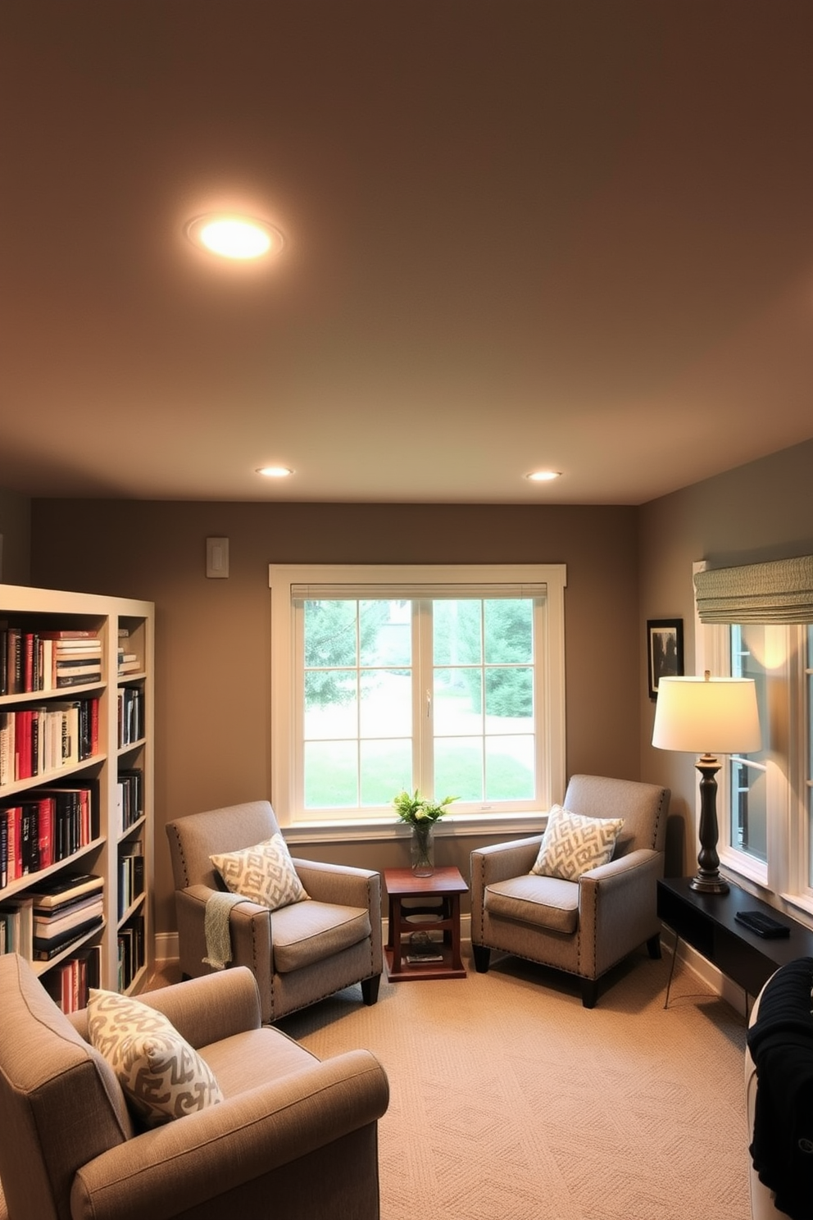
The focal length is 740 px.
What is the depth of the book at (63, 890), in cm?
281.2
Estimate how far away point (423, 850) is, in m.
3.936
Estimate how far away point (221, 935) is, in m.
3.152
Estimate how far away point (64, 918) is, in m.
2.732
